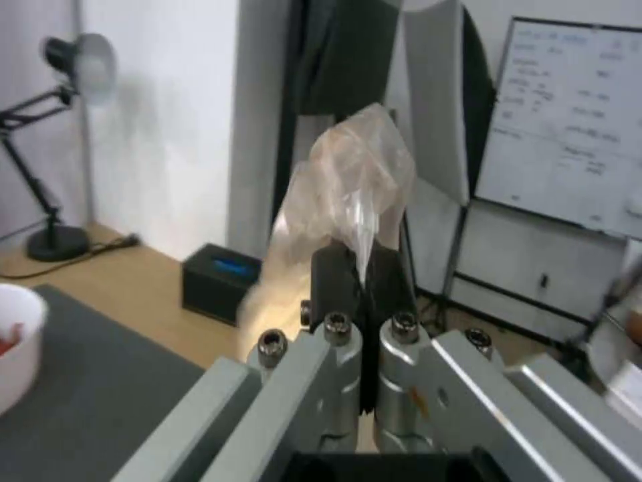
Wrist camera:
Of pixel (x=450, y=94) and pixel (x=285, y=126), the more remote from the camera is pixel (x=450, y=94).
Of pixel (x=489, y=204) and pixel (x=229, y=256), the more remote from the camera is pixel (x=489, y=204).
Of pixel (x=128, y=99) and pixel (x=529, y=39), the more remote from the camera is pixel (x=529, y=39).
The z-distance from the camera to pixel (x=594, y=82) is 2.09 meters.
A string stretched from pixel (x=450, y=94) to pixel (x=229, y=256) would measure 1.10 meters.
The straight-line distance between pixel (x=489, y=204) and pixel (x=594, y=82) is 0.89 meters.
